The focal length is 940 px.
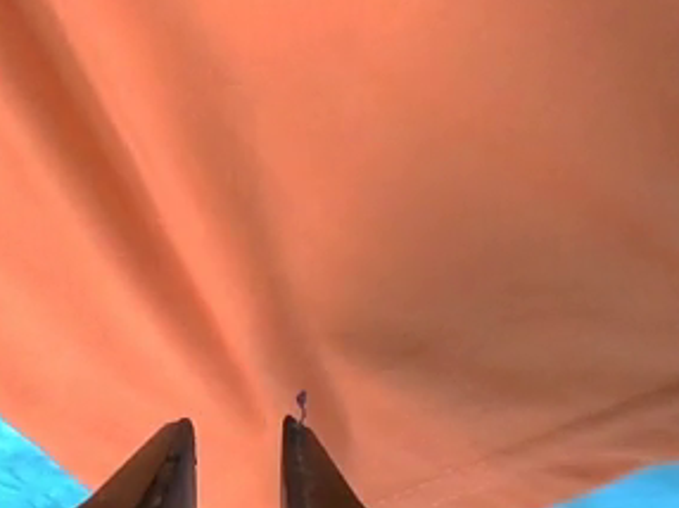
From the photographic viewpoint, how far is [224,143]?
0.486 ft

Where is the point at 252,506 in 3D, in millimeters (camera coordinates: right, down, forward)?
(-20, 60, 216)

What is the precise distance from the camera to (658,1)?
0.13m

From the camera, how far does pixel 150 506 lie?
0.10 metres

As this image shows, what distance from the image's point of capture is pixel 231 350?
181 mm

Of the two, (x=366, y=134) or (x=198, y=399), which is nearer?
(x=366, y=134)

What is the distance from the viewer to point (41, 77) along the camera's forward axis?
14.4cm

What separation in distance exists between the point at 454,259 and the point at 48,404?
9.8 cm

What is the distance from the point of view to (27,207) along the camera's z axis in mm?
162

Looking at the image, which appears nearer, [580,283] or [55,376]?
[580,283]

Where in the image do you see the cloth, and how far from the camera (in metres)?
(440, 72), 0.136 metres

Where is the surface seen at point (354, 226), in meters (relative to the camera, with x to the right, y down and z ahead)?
(0.002, -0.004, 0.157)

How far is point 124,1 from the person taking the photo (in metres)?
0.13

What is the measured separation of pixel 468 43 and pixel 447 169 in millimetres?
21

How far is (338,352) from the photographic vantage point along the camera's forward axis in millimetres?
177

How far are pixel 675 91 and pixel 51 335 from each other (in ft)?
0.40

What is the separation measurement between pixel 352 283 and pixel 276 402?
0.124 feet

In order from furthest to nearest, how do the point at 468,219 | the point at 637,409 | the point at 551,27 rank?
the point at 637,409
the point at 468,219
the point at 551,27
